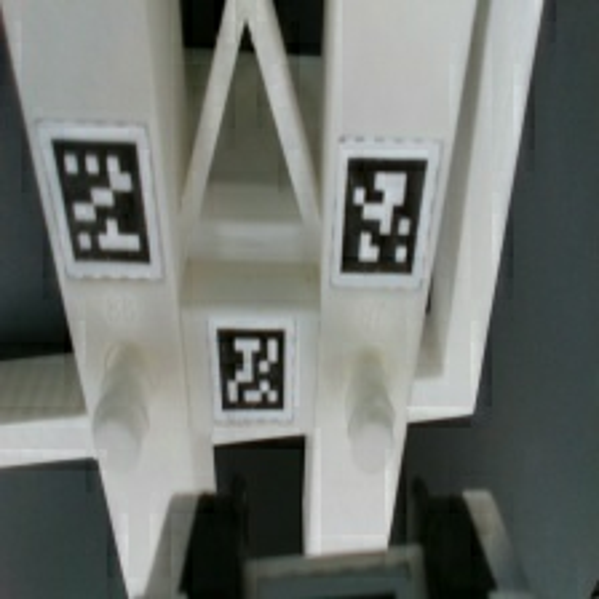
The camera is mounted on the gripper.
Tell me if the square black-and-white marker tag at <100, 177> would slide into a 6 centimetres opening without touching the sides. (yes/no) yes
